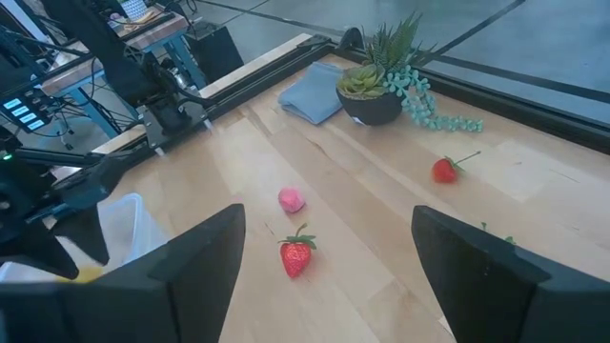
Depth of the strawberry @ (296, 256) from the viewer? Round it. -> 32cm.
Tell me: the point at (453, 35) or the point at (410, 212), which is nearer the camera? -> The point at (410, 212).
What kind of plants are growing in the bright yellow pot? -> The pot is dark rather than bright yellow, and it holds succulent plants.
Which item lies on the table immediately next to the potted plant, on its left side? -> A folded blue-grey cloth lies immediately to the left of the potted plant.
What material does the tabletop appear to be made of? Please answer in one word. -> Wood
